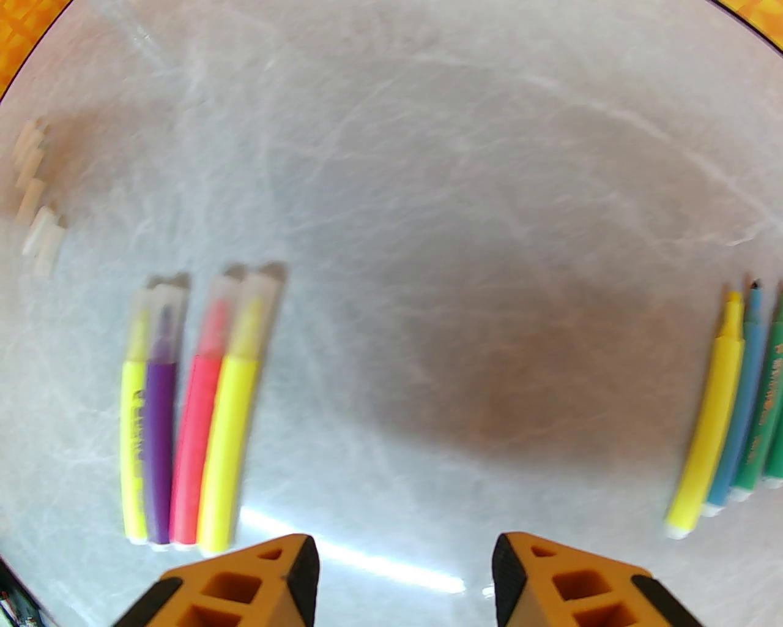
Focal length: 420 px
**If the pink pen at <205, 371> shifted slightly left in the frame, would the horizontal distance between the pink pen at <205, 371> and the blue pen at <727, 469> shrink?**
No.

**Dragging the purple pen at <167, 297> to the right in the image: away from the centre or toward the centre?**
Toward the centre.

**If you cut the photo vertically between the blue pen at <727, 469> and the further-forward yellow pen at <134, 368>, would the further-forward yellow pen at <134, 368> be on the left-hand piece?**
Yes.

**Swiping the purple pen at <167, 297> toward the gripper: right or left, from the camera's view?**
Right.

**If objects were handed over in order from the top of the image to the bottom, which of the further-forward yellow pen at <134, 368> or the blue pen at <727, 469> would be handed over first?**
The further-forward yellow pen.

